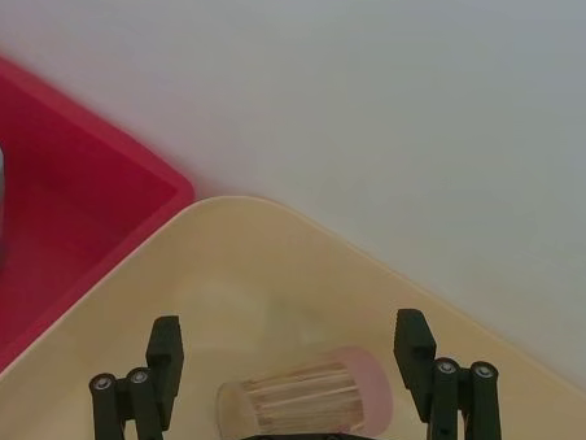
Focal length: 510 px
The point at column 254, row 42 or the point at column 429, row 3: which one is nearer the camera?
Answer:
the point at column 429, row 3
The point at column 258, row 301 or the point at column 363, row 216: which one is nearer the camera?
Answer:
the point at column 363, row 216
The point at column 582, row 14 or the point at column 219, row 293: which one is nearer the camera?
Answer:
the point at column 582, row 14
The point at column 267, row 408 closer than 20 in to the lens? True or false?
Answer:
true
